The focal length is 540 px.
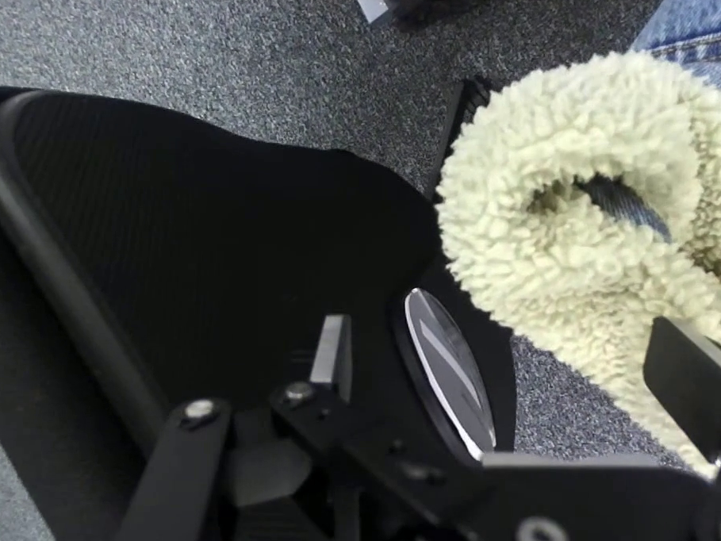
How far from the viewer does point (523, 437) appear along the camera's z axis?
1.17 meters

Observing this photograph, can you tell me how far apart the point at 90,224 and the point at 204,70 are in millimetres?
1196

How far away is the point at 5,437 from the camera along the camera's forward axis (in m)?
0.15

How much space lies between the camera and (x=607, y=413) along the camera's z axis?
1077mm

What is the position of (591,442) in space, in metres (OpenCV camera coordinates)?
(0.483, 0.359, 1.111)

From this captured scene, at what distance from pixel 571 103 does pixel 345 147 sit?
104.1cm

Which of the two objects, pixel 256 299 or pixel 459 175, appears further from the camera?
pixel 256 299

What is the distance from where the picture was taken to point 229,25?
119.6cm

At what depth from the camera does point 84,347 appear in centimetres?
15.9

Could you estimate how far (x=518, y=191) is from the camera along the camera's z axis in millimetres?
141

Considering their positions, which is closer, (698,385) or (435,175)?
(698,385)

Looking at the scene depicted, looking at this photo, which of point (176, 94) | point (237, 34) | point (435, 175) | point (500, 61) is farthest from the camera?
point (176, 94)

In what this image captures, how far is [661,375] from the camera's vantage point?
0.15 metres

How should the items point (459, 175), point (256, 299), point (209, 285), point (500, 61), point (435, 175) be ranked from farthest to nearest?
point (435, 175)
point (500, 61)
point (256, 299)
point (209, 285)
point (459, 175)

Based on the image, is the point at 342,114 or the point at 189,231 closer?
the point at 189,231

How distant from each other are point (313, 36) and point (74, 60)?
0.70 metres

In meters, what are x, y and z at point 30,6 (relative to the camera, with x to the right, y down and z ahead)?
(-0.836, -0.671, 1.426)

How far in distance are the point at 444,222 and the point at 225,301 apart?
9.7 cm

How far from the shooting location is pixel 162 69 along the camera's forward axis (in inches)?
51.45

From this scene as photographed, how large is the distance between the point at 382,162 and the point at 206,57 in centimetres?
48.2

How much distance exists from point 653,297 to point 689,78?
0.07 m

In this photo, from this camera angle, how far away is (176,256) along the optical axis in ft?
0.67

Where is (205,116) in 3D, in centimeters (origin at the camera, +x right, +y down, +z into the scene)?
(-36.2, -36.2, 129.2)
